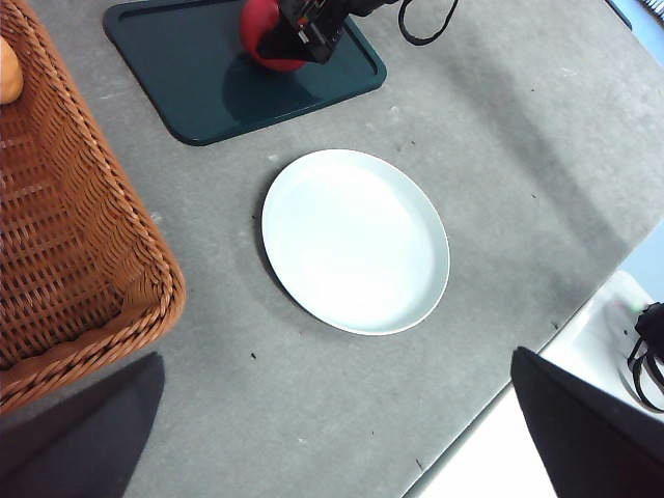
Quick check: the plate at <356, 239> wider than 40 cm?
a) No
b) Yes
Answer: a) No
Between the wicker basket and the plate at <356, 239>, which is further from where the shot was taken?
a) the plate
b) the wicker basket
Answer: a) the plate
